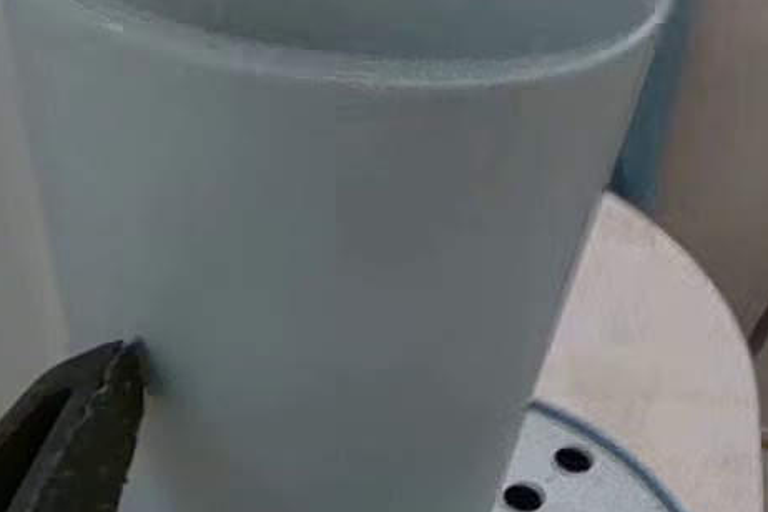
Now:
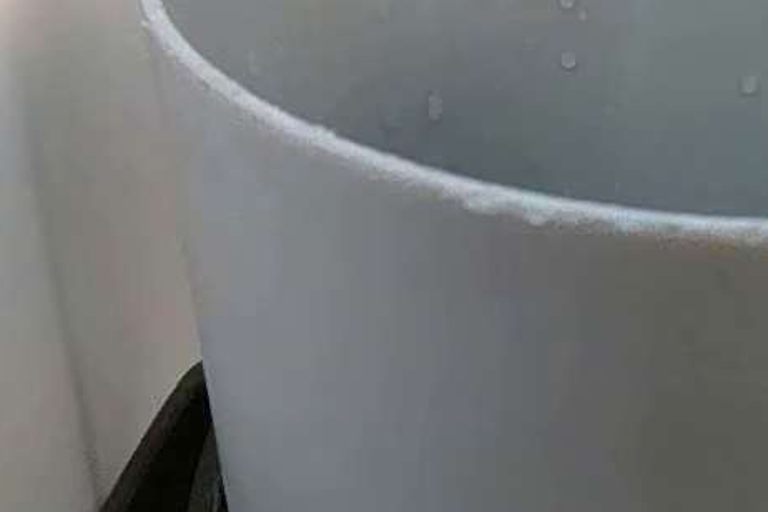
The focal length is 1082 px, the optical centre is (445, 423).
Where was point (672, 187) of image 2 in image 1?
[340, 5]
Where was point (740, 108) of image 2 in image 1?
out of view
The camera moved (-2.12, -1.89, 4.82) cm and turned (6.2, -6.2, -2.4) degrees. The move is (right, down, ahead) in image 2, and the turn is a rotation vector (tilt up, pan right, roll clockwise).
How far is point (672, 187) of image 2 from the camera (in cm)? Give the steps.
In image 1: (340, 5)
Lens distortion: small
Without the rotation = (340, 5) rotated by (-6.2, 6.2, 2.4) degrees = (474, 135)
Parallax in x = 474 - 672 = -198 px
Pixels from centre = 474 - 445 = 29 px
Depth = (focal length * move right - pixels from centre * move ahead) / parallax = (1082 * (-2.12) - 29 * 4.82) / (-198) = (-2293.84 - 139.78) / (-198) = -2433.62 / (-198) = 12.3 cm
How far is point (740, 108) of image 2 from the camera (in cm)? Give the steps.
In image 1: out of view, so can't triangulate
Depth by eye ≈ 11.4 cm
